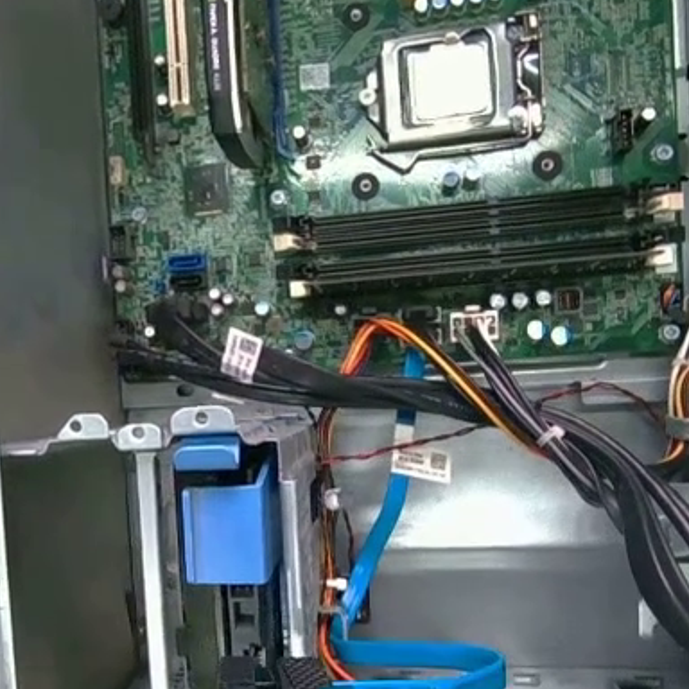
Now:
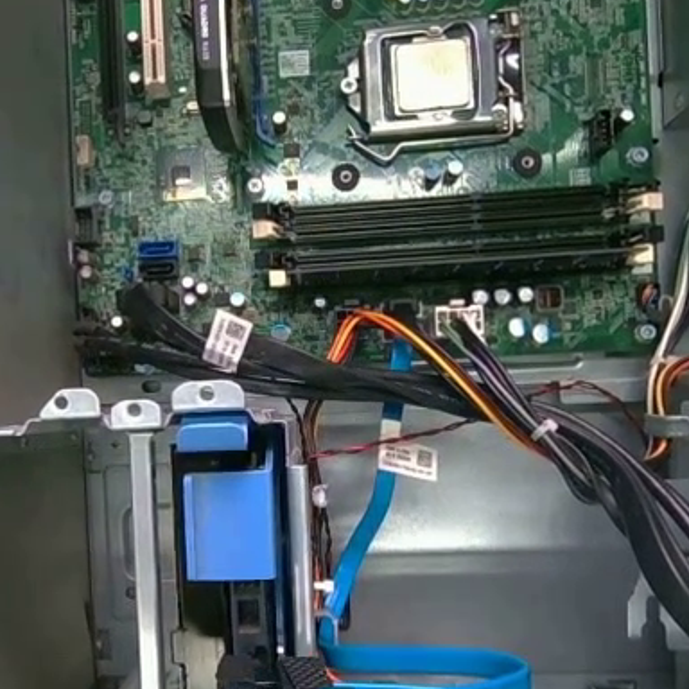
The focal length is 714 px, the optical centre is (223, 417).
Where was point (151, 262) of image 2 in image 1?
[181, 275]
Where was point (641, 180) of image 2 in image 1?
[664, 179]
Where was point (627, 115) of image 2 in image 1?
[648, 114]
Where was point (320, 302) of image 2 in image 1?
[340, 310]
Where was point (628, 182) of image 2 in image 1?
[649, 181]
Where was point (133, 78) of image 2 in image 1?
[161, 100]
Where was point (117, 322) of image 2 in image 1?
[150, 332]
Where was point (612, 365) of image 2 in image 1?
[637, 364]
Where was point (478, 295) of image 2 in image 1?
[495, 299]
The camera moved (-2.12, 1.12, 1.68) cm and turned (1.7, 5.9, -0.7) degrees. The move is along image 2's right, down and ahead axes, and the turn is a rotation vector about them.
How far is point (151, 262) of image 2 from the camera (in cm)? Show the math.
Same point in image 1: (181, 275)
Lens distortion: small
With the camera's turn undone = (181, 275) rotated by (-1.7, -5.9, 0.7) degrees = (109, 294)
Parallax in x = 109 - 151 = -42 px
Pixels from centre = 109 - 223 = -114 px
Depth = (focal length * move right - pixels from centre * move ahead) / parallax = (714 * (-2.12) - (-114) * 1.68) / (-42) = (-1513.68 - (-191.52)) / (-42) = -1322.16 / (-42) = 31.5 cm
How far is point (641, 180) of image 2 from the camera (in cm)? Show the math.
Same point in image 1: (664, 179)
Lens distortion: too large to triangulate
Estimated depth ≈ 28.8 cm
